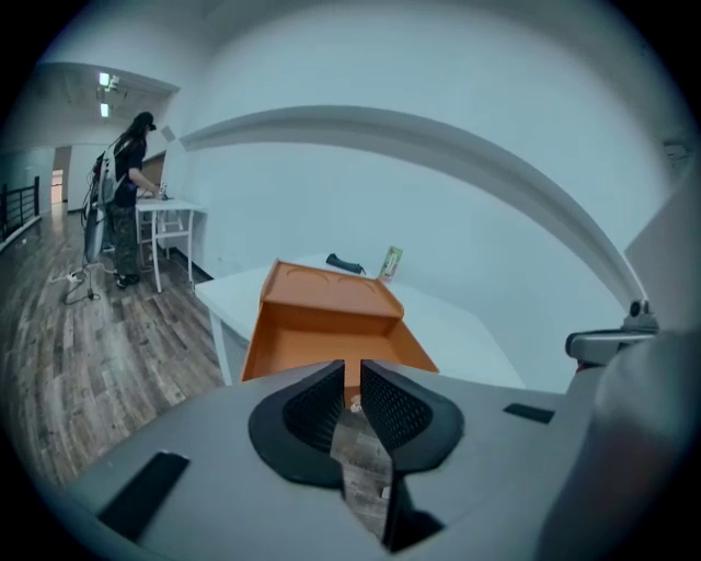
Q: Which is farther from the spot the photo was taken from, the spot at [229, 185] or the point at [324, 348]? Answer in a sentence.
A: The spot at [229, 185] sits farther back.
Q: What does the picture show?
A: A gripper points toward a white table with an open orange container, while a person with long dark hair stands at another white table on the left of a room with a wood-look floor.
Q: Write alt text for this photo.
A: A fisheye view over a black-fingered gripper facing an open orange container on a white table.
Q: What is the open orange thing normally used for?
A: Holding or storing items
Q: How far is the spot at [313, 325] from me, looking through this camera? (Unit: millimetres) Roughly is fine. Tell me briefly.
A: Maybe 265 mm.
Q: How far does the camera sit from the spot at [466, 366]? (Unit: millimetres) Roughly is fine. Tell me briefly.
A: 316 mm.
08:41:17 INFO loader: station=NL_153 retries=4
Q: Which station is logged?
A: The logged station is NL_153.
Q: Along the viewing direction, how far away is the box at [329, 292]? (Unit: millimetres) Roughly is fine. Tell me briefly.
A: 302 mm from the camera.
